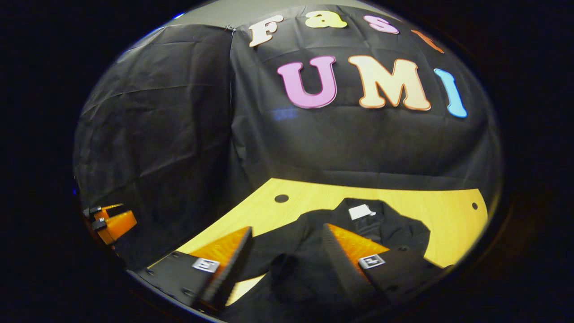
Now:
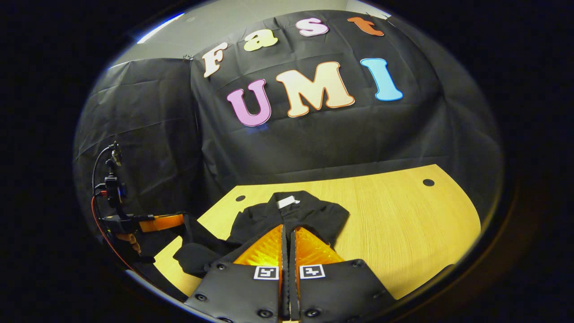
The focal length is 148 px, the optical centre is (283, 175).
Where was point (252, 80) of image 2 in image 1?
[316, 55]
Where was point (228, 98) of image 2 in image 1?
[280, 70]
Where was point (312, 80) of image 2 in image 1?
[391, 72]
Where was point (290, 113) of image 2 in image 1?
[363, 101]
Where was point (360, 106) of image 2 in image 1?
[434, 114]
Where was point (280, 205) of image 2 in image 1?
[353, 216]
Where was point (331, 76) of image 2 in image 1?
[410, 74]
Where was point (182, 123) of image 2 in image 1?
[213, 92]
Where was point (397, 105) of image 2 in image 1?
[463, 123]
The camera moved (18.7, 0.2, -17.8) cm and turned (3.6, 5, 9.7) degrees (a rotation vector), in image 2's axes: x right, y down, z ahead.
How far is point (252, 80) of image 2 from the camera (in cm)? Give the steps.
Same point in image 1: (316, 55)
Lens distortion: too large to triangulate
Depth ≈ 70.1 cm
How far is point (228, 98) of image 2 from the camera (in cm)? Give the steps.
Same point in image 1: (280, 70)
Lens distortion: too large to triangulate
Depth ≈ 79.9 cm
